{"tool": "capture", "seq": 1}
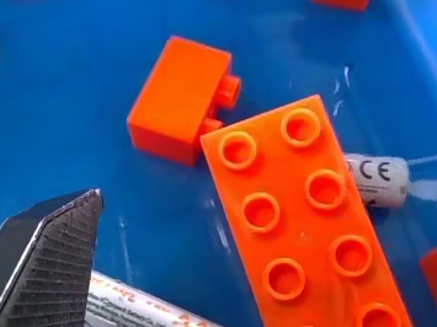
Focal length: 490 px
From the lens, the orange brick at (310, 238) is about eleven centimetres away.
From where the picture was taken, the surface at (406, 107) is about fourteen centimetres away.
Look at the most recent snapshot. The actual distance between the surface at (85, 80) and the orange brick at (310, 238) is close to eight centimetres.
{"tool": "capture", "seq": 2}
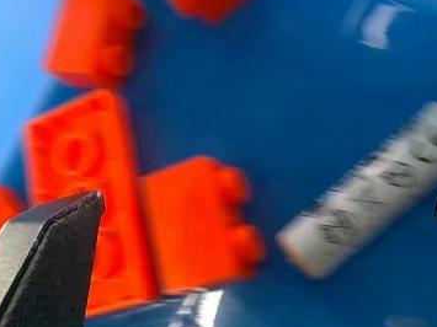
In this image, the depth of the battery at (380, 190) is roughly eleven centimetres.
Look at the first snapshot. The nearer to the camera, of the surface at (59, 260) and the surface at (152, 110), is the surface at (59, 260).
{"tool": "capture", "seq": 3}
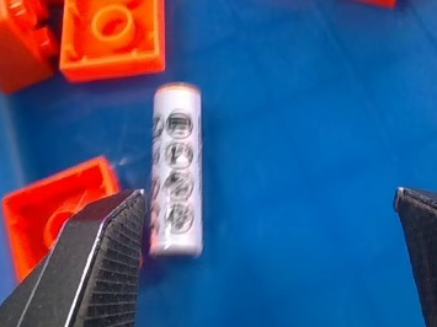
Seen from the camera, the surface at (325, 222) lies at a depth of thirteen centimetres.
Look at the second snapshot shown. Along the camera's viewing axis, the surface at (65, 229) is eight centimetres out.
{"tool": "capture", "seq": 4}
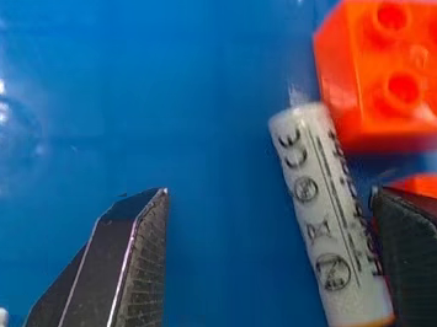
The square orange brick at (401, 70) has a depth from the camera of ten centimetres.
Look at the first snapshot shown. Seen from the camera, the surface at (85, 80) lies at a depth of fourteen centimetres.
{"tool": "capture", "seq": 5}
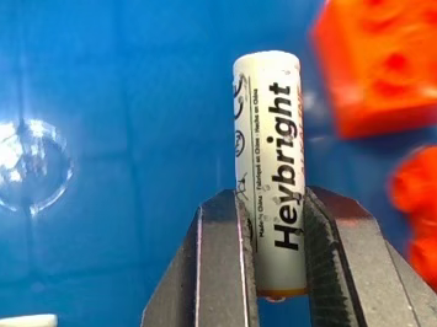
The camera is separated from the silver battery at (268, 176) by nine centimetres.
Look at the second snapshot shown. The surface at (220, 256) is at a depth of eleven centimetres.
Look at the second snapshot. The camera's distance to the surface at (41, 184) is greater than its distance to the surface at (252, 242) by two centimetres.
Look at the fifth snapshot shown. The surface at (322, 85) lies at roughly thirteen centimetres from the camera.
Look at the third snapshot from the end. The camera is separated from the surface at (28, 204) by thirteen centimetres.
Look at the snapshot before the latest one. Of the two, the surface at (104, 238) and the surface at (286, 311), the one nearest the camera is the surface at (104, 238).
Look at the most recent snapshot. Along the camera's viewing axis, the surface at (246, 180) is ten centimetres out.
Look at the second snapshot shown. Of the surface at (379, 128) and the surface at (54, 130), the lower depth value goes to the surface at (379, 128).
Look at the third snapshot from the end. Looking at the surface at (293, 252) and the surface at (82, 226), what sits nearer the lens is the surface at (82, 226).
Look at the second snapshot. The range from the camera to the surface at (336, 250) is eleven centimetres.
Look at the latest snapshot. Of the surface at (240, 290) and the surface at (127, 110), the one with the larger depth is the surface at (127, 110).
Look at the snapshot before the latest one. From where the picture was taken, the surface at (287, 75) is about twelve centimetres away.
